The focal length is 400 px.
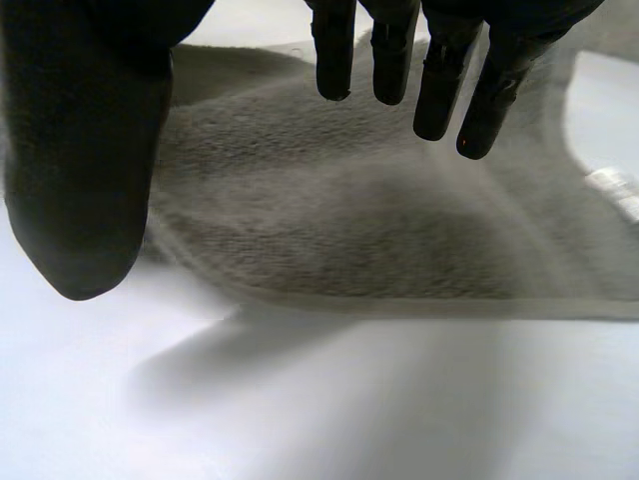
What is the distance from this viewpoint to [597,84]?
1.543 feet

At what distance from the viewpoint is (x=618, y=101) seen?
0.430 meters

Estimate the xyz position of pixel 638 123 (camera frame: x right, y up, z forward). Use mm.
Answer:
(323, 113, 390)

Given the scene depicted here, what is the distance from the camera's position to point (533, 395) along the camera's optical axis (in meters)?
0.236

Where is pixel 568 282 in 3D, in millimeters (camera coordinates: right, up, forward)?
(179, -32, 276)

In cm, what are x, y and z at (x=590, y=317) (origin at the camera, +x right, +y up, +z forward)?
(18.5, -5.4, 26.2)

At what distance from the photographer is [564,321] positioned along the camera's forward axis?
0.262 metres

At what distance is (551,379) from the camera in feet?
0.791

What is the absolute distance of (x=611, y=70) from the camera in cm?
51.7

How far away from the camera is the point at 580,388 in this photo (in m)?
0.237

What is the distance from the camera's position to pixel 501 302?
0.262 metres

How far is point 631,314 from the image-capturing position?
0.263 meters
